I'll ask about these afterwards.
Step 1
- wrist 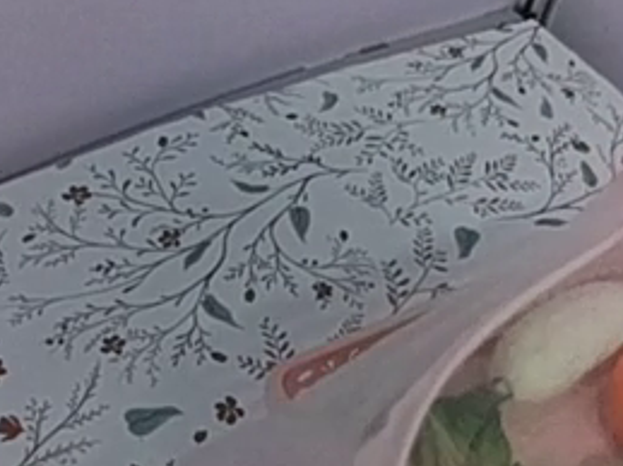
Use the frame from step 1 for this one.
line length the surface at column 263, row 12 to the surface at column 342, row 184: 15 cm
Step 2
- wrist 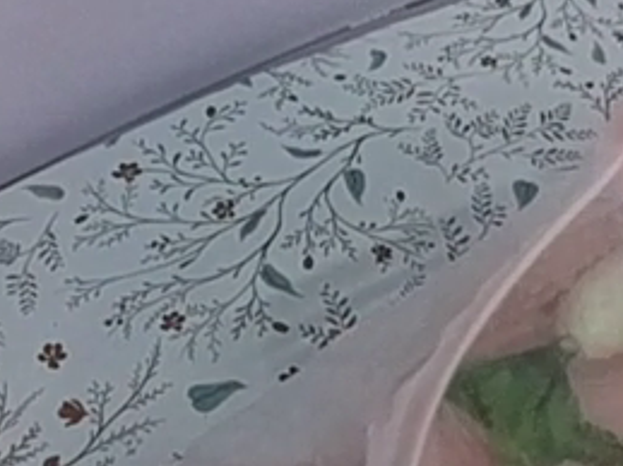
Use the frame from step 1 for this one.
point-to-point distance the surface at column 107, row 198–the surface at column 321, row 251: 15 cm
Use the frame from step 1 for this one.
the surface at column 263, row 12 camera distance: 63 cm
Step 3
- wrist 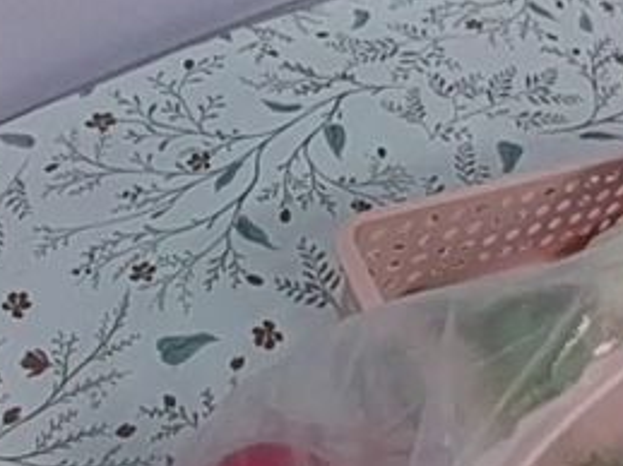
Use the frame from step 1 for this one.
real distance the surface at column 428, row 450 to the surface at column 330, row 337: 10 cm
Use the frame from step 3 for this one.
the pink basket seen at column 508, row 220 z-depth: 43 cm
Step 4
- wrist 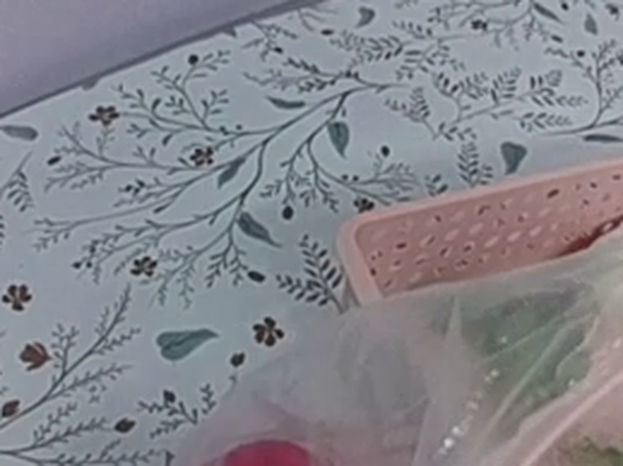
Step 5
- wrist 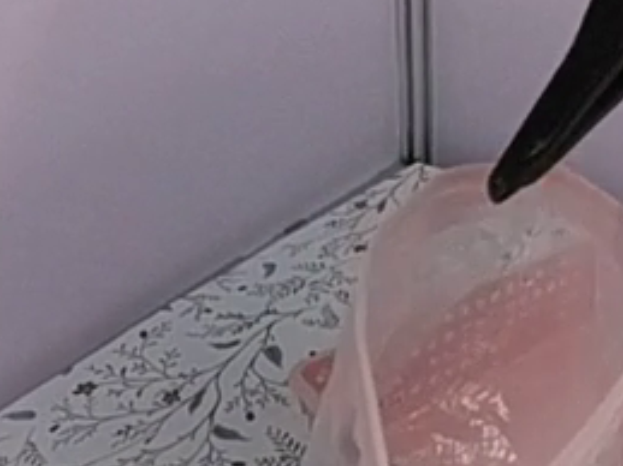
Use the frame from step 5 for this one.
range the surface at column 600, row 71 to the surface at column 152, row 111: 57 cm
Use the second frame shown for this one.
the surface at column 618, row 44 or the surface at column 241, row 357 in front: The surface at column 241, row 357
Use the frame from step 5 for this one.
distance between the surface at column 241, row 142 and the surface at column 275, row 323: 19 cm
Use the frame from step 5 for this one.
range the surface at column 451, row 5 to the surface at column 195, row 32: 34 cm
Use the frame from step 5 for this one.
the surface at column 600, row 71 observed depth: 15 cm
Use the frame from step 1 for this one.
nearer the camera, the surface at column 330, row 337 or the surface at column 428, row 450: The surface at column 428, row 450
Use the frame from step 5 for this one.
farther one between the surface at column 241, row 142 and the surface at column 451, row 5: The surface at column 451, row 5
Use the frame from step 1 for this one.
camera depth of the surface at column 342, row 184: 60 cm
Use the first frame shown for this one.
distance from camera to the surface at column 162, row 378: 47 cm
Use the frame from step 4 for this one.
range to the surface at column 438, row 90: 58 cm
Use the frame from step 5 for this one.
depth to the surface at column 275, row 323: 70 cm
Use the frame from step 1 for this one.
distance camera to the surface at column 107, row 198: 55 cm
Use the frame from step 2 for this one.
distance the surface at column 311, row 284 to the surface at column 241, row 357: 7 cm
